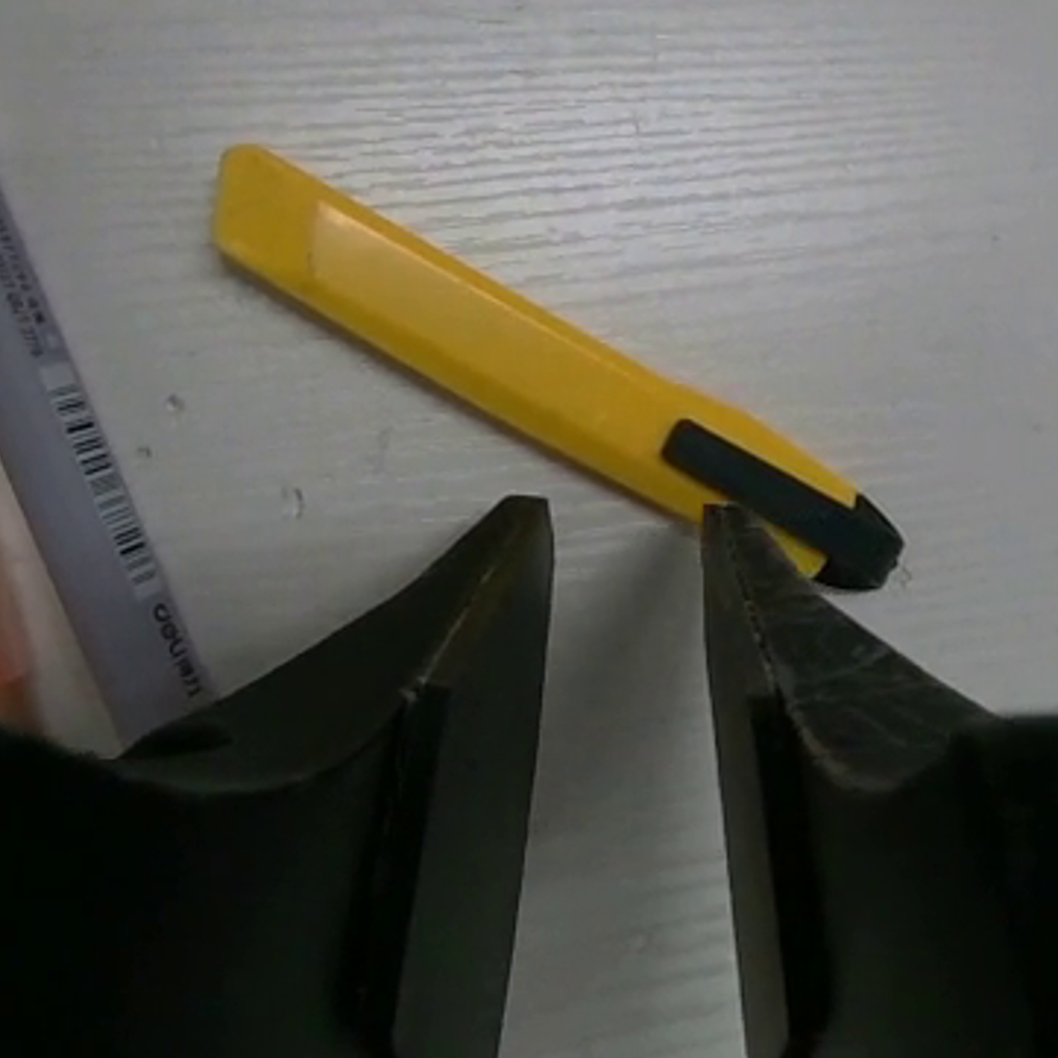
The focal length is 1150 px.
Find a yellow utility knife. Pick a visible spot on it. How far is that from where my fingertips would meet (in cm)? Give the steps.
Where the fingertips would meet: pixel (619, 525), depth ≈ 14.9 cm
Yellow utility knife: pixel (652, 435), depth ≈ 14.9 cm
Forward = object depth - fingertip depth = 14.9 - 14.9 = 0.0 cm
Right of the fingertips ≈ 0.4 cm
Down from the fingertips ≈ -1.2 cm
Total distance = sqrt(forward^2 + right^2 + down^2) = sqrt(0.0^2 + 0.4^2 + (-1.2)^2) = 1.3 cm
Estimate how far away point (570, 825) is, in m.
0.153
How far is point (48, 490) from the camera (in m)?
0.132
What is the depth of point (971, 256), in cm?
17.1
